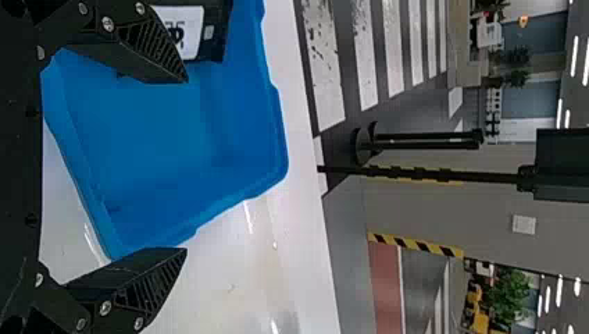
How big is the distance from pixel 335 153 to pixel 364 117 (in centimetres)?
60.6

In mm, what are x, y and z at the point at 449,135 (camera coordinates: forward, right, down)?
(2288, 1181, -231)

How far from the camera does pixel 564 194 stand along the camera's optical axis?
132.0 centimetres

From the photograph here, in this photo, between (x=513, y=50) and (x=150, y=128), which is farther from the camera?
(x=513, y=50)

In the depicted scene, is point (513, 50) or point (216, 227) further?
point (513, 50)

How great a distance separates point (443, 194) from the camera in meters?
2.26

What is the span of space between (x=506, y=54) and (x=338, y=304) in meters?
9.81

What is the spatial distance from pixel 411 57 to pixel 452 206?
225.3cm

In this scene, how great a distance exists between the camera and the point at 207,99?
1.271 feet

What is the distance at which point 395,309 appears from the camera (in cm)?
363.2

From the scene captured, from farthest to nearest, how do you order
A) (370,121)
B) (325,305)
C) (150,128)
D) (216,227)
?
(370,121) → (325,305) → (216,227) → (150,128)

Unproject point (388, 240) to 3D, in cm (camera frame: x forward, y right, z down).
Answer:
(266.3, 82.8, 65.8)

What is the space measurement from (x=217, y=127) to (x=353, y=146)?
218.0 centimetres

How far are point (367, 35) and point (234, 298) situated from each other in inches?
104.55

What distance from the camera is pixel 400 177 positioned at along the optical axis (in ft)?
5.37

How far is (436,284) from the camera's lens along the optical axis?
525.9 centimetres

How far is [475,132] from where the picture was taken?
2.19 meters

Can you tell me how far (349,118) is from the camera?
242.0 centimetres

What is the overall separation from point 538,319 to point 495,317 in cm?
96.7

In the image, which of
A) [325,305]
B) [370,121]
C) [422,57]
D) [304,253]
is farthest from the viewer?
[422,57]

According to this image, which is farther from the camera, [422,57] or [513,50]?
[513,50]

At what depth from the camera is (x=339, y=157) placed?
2320 mm

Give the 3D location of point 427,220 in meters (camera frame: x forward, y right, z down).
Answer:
(2.400, 1.059, 0.438)
